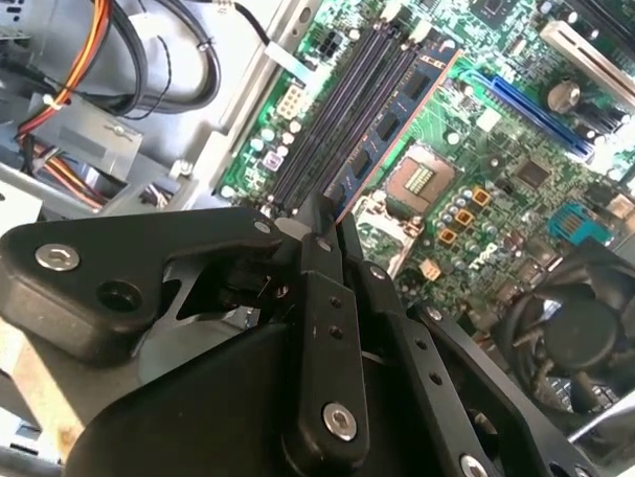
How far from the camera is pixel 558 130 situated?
0.27 metres

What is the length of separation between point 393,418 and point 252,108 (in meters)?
0.24

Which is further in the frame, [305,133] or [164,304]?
[305,133]

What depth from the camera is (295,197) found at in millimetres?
293

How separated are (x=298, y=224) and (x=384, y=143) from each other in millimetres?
40

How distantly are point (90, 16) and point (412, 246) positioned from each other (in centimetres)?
26.8

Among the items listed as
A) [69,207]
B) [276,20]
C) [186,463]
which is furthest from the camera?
[276,20]

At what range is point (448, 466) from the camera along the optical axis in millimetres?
63

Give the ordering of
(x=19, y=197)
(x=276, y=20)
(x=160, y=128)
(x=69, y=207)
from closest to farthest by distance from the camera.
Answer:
(x=19, y=197)
(x=69, y=207)
(x=276, y=20)
(x=160, y=128)

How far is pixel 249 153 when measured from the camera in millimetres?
283

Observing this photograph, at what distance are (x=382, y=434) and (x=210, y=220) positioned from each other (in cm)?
6.0

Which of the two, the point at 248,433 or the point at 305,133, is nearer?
the point at 248,433

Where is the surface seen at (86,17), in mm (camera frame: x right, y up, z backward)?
(-145, 139, -253)

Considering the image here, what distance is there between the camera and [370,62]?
253 mm

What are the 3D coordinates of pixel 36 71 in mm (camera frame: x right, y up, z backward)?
(-160, 95, -229)

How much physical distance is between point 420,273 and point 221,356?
276 mm

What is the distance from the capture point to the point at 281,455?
0.06m

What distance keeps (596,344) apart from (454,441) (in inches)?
8.18

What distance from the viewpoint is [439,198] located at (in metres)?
0.30

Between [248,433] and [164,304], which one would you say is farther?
[164,304]

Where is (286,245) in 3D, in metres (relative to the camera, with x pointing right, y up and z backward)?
(-0.009, -0.002, -0.117)

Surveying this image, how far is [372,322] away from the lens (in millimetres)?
101

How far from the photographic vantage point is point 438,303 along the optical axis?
347 mm
